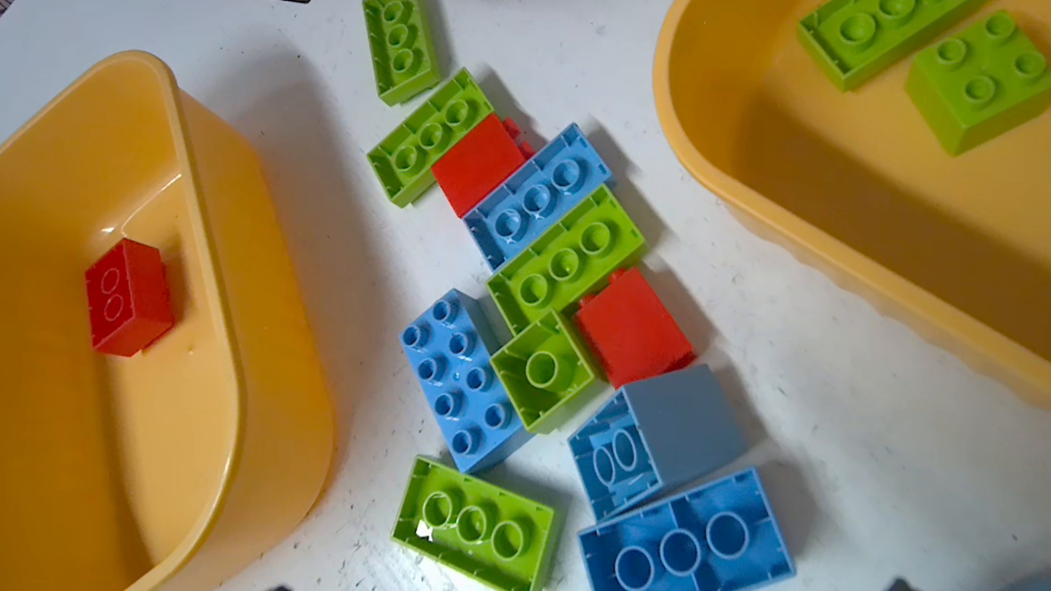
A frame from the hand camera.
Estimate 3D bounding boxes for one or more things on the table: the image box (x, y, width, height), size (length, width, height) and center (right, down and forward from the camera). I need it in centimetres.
blue toy brick: [570, 364, 176, 157]; [6.0, 3.3, 3.9]; [4.2, 4.7, 20.5] cm

